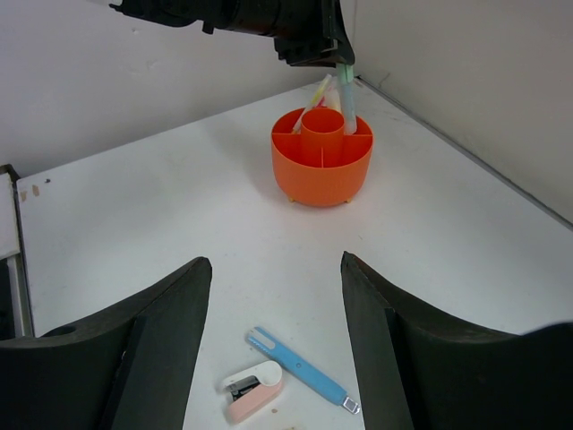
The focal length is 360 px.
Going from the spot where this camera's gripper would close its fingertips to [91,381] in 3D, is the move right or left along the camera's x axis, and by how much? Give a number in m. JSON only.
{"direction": "left", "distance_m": 0.028}

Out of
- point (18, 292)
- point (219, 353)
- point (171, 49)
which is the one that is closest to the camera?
point (219, 353)

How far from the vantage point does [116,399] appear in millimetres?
68

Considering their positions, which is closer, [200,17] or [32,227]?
[200,17]

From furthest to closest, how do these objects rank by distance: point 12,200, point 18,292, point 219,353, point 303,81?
point 303,81 → point 12,200 → point 18,292 → point 219,353

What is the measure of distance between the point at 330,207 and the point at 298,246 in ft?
0.30

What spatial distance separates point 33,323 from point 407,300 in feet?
1.61

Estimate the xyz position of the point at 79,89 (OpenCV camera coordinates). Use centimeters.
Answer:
(-35.4, -21.7, 59.2)

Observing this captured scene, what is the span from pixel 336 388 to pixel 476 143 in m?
0.50

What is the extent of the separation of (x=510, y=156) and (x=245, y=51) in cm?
52.3

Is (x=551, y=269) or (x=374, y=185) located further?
(x=374, y=185)

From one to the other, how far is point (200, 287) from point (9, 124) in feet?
2.10

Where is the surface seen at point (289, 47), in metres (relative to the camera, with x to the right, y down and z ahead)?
(0.002, -0.197, 0.409)

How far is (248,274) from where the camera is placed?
1.546 feet

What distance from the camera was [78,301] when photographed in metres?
0.45

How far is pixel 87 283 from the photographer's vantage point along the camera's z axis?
46.4 centimetres

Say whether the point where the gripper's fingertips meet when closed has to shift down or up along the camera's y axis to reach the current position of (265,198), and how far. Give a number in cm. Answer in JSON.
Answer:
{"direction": "up", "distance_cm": 4.9}

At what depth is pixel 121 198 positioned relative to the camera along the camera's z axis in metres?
0.56

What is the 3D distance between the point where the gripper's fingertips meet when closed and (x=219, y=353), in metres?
0.30

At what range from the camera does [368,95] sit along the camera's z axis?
75.5 centimetres

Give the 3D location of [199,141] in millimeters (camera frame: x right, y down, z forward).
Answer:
(-166, -142, 658)

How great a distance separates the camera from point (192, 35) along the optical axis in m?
0.63

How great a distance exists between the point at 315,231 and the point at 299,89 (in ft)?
1.30

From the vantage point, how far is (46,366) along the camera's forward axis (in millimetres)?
49

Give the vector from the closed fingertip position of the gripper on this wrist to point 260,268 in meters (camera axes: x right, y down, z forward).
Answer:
(-0.033, 0.049, 0.328)

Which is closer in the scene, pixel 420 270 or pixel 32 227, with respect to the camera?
pixel 420 270

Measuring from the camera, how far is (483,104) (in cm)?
59.4
